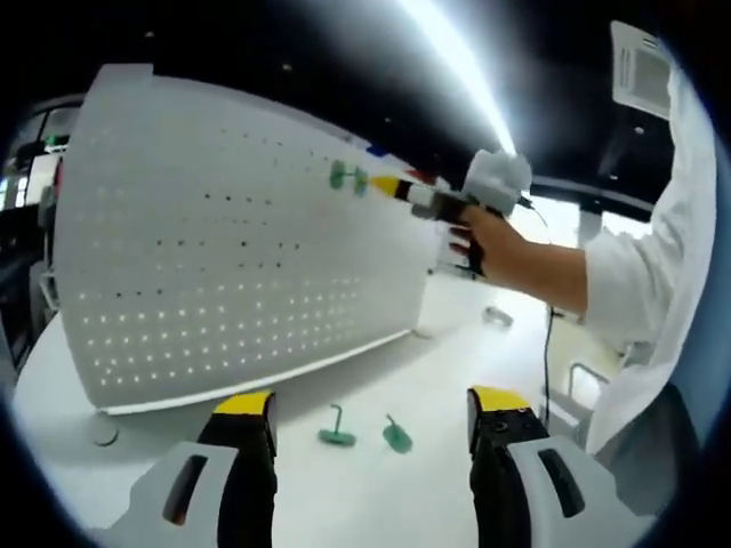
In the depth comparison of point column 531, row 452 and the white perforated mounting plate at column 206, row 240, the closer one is point column 531, row 452.
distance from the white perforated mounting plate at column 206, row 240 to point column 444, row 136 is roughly 13 ft
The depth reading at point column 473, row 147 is 11 ft.
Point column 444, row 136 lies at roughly 10 ft from the camera.
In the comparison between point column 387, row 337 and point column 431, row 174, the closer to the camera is point column 387, row 337.
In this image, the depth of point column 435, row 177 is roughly 15 ft.
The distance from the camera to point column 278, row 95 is 7 ft.
